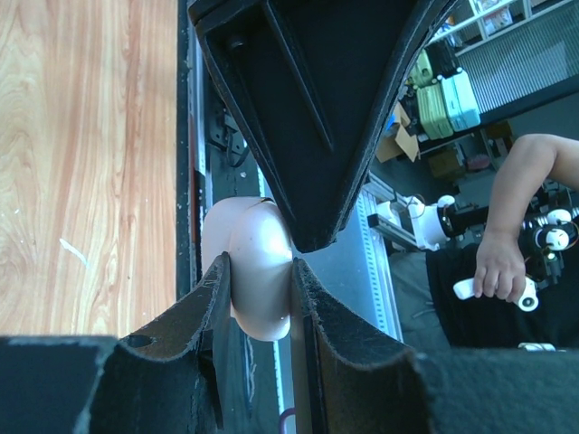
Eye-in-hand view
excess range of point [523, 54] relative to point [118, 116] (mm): 3479
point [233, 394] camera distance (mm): 428
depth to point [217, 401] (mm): 89
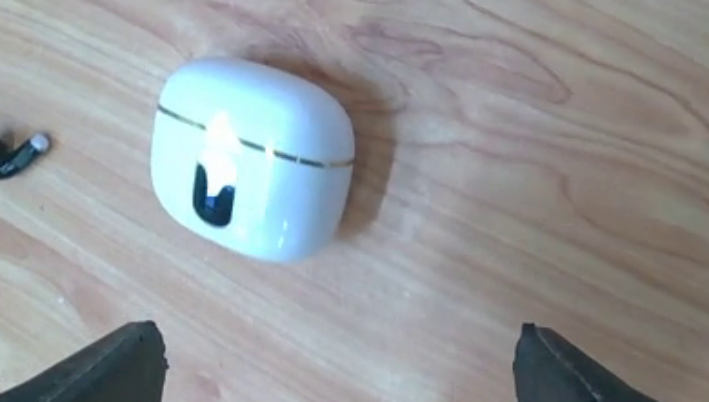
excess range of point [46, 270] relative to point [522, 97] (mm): 87
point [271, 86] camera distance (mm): 181
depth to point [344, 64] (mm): 191
